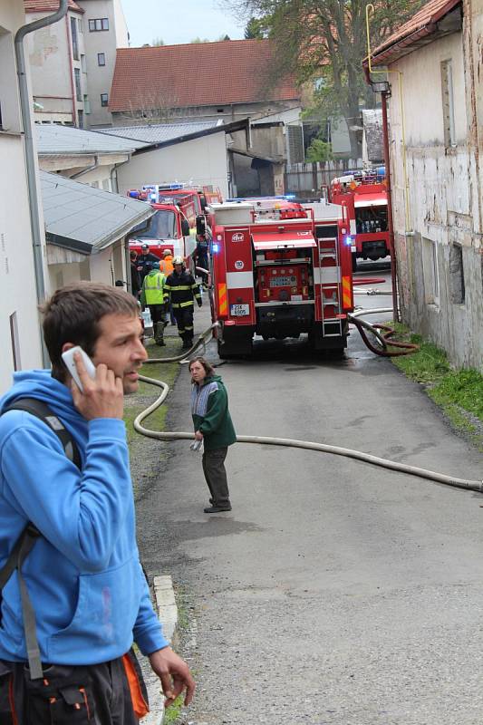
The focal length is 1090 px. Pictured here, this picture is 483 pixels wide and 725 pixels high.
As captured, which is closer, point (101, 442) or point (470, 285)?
point (101, 442)

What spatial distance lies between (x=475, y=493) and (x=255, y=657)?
5.09 metres

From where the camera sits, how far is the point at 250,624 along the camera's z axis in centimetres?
706

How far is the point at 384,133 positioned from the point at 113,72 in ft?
176

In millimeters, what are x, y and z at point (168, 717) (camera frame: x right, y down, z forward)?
(-366, 1771, 5449)

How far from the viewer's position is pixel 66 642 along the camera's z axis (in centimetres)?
261

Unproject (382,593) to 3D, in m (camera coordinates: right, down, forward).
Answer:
(0.98, 1.60, 7.57)

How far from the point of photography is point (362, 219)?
32.9 m

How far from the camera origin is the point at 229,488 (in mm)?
11664

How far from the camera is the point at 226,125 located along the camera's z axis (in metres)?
47.4

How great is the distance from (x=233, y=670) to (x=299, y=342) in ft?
55.2

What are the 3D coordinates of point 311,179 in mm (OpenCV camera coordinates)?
(4070, -10652, 63688)

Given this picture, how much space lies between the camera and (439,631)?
6.62 m

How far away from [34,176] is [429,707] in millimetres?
8872

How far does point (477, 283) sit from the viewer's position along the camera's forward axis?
1598 cm

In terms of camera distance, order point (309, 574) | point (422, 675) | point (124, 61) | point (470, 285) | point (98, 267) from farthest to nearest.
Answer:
point (124, 61) > point (98, 267) > point (470, 285) > point (309, 574) > point (422, 675)

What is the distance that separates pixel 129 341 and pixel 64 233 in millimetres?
11553

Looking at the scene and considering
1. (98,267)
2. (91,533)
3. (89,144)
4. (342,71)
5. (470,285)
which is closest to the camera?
(91,533)

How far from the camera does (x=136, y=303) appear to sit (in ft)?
9.27

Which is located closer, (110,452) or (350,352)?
(110,452)

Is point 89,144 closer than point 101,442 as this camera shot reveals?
No

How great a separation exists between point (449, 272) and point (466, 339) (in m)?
1.30

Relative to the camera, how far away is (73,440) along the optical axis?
2.66m
